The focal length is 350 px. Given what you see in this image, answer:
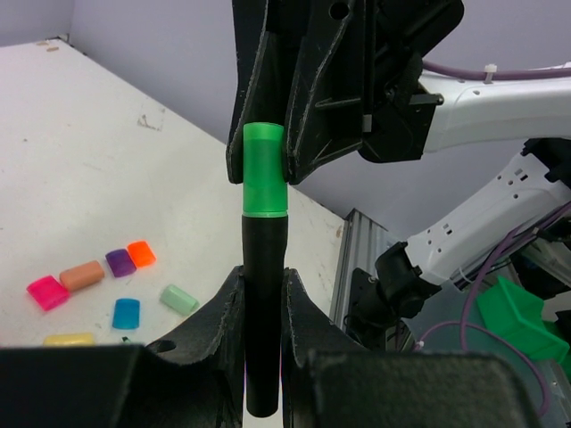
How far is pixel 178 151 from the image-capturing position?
25.15 inches

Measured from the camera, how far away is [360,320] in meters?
0.55

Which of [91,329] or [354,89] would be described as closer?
[354,89]

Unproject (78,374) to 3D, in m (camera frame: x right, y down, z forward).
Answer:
(-0.020, 0.015, 0.032)

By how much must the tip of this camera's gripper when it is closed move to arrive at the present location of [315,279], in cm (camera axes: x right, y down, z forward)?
(4.9, 8.2, 44.3)

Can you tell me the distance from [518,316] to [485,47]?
51.1 cm

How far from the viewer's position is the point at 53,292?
0.35 metres

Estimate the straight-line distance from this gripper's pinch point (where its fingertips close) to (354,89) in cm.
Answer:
9.8

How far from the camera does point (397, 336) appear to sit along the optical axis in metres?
0.59

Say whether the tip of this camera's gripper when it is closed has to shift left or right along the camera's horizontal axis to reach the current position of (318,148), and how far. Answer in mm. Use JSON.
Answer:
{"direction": "right", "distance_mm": 20}

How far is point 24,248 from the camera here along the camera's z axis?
379mm

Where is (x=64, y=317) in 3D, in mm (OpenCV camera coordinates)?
(-232, 104, 353)

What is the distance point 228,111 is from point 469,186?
0.54m

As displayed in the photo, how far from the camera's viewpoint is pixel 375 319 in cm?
53.2

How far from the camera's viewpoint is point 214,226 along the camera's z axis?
552mm

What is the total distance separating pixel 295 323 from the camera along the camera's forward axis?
0.291ft

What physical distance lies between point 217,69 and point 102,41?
0.859 ft

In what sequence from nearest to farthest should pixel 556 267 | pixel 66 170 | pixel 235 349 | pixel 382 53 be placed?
pixel 235 349, pixel 382 53, pixel 66 170, pixel 556 267

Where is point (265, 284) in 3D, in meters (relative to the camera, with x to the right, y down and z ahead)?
(-0.009, 0.023, 0.119)

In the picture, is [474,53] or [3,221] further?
[474,53]

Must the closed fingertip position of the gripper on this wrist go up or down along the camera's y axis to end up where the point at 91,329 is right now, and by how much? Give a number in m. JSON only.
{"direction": "down", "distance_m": 0.093}

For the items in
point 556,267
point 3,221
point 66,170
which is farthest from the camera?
point 556,267

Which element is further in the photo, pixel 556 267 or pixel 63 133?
pixel 556 267

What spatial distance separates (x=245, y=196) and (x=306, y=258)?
0.51 meters

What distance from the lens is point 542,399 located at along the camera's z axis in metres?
0.65

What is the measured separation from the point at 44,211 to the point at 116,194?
0.310ft

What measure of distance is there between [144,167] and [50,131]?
139mm
